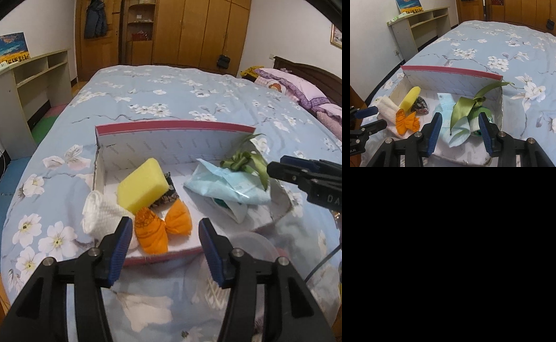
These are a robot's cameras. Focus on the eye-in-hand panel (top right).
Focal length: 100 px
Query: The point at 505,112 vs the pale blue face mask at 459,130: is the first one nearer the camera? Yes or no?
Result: No.
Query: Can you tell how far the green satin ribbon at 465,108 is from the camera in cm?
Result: Around 14.9 centimetres.
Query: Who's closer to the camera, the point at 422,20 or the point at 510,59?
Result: The point at 510,59.
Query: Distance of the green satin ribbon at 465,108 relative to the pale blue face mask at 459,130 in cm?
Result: Around 3.4 centimetres.
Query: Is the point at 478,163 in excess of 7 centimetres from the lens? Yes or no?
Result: Yes.
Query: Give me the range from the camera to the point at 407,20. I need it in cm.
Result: Around 97.7 centimetres.
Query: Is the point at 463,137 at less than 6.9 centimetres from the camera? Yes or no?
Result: No.
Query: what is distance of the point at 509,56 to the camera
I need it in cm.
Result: Around 38.5 centimetres.
